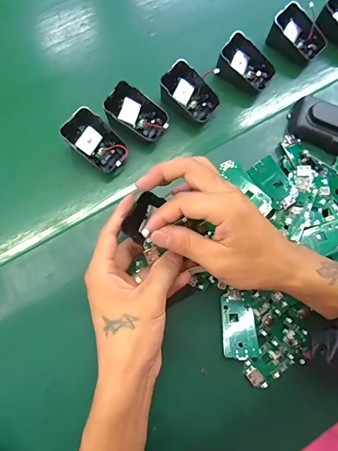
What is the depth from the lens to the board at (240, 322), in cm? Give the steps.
Edge pixels: (239, 296), (243, 360)
True span across the line of sight ≈ 6.3 cm
Apparent span = √((243 − 239)² + (360 − 296)²) = 64 px
Focal length ≈ 330 px
Depth = focal length × true span / apparent span = 330 × 6.3 / 64 = 32.5 cm
